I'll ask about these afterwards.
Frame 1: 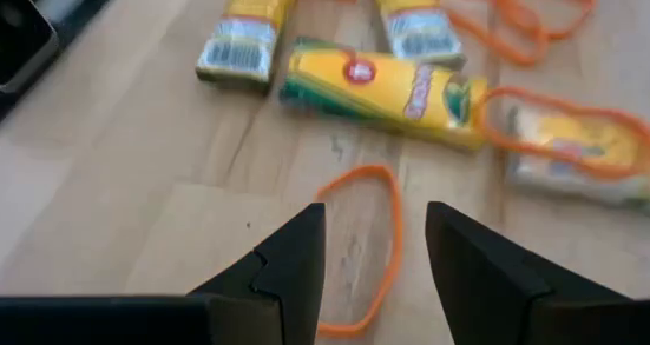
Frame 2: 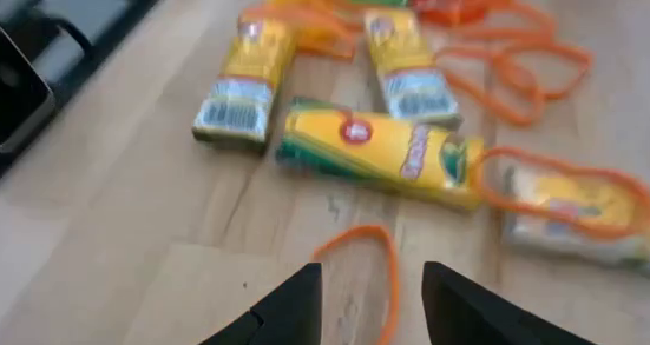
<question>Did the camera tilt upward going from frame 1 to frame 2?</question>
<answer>yes</answer>
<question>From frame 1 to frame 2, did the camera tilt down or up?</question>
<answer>up</answer>
